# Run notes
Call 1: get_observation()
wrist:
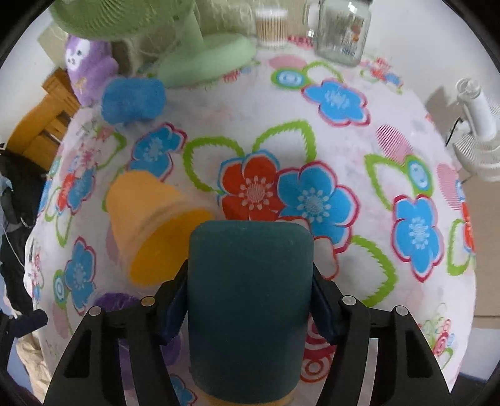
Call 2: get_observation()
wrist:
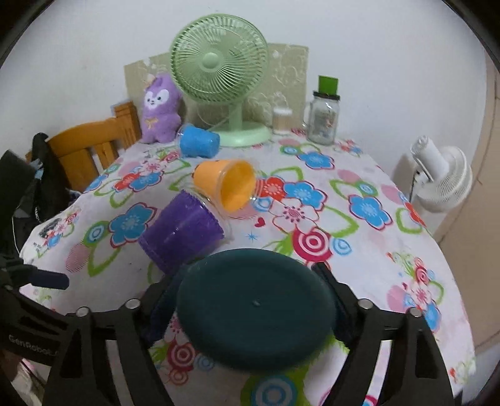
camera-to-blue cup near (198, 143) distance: 0.377 m
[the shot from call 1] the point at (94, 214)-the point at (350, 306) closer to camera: The point at (350, 306)
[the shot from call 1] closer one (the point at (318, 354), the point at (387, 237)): The point at (318, 354)
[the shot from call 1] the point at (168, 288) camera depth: 0.084 m
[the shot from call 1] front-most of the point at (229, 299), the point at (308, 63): The point at (229, 299)
